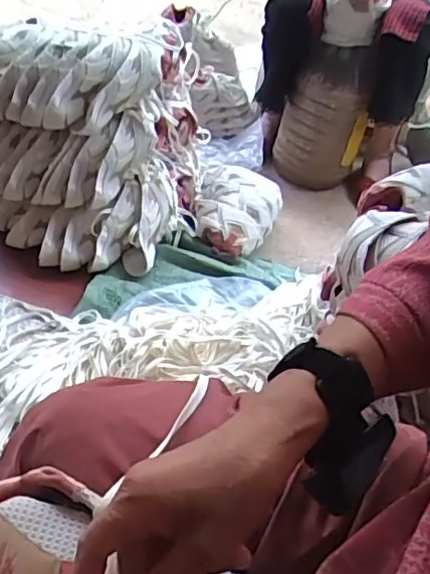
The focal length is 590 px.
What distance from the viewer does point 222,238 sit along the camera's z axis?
114.4cm

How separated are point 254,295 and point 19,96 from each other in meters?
0.543

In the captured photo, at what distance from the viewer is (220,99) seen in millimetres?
1595

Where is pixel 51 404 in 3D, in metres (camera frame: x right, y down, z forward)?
(-0.128, 0.092, 0.458)

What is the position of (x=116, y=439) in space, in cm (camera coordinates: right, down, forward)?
(-7.1, 11.0, 42.4)

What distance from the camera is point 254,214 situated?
1.180 metres

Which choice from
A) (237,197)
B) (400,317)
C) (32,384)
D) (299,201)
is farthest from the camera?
(299,201)

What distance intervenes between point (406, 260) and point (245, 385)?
487mm

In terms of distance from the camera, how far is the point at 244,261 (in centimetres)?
115.3

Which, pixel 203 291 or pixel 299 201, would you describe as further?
pixel 299 201

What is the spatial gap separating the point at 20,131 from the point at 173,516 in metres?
0.916

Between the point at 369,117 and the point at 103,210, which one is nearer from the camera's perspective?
the point at 103,210

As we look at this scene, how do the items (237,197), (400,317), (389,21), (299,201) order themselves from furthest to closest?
1. (299,201)
2. (389,21)
3. (237,197)
4. (400,317)

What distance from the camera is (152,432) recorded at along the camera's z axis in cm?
43.0

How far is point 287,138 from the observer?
1.506 m

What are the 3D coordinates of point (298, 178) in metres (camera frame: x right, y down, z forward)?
(0.212, -0.275, 1.513)

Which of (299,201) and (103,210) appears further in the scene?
(299,201)

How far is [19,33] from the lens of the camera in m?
1.026

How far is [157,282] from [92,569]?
0.805m

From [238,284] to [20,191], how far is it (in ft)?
1.439

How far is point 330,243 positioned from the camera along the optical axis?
1.315 m

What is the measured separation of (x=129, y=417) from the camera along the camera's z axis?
43.9cm

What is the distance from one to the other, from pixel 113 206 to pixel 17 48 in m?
0.312
